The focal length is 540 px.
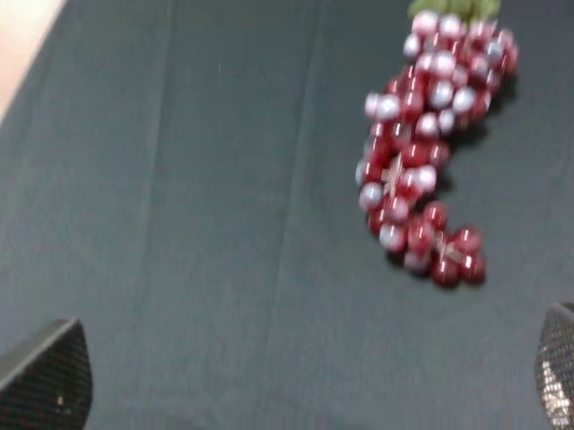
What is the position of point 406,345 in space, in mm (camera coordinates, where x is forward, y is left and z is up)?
(364, -80, -89)

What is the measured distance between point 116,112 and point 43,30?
0.122m

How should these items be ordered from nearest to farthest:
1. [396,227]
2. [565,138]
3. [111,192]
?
1. [396,227]
2. [111,192]
3. [565,138]

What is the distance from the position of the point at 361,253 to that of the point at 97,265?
0.613ft

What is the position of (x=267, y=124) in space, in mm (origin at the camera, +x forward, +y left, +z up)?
(447, 15, 71)

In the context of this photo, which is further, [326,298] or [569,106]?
[569,106]

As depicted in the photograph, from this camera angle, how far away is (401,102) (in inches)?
15.61

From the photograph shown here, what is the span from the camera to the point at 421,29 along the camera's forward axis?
0.431 metres

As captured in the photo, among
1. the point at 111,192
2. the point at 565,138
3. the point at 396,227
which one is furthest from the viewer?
the point at 565,138

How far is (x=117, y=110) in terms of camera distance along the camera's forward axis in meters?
0.448

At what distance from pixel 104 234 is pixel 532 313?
304mm

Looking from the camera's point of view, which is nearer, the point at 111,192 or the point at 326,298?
the point at 326,298

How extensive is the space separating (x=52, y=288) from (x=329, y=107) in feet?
0.834

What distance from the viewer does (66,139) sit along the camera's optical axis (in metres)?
0.432

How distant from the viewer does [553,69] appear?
48.8 centimetres

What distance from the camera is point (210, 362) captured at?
35.3 centimetres

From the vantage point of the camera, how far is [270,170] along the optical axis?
425 millimetres

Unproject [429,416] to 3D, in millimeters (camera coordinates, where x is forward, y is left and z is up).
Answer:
(343, -89, -127)

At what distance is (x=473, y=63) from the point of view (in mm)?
416

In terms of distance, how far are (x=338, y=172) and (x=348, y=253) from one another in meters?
0.069

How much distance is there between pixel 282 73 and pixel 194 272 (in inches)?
7.81

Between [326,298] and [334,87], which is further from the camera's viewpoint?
[334,87]

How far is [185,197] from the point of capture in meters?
0.411
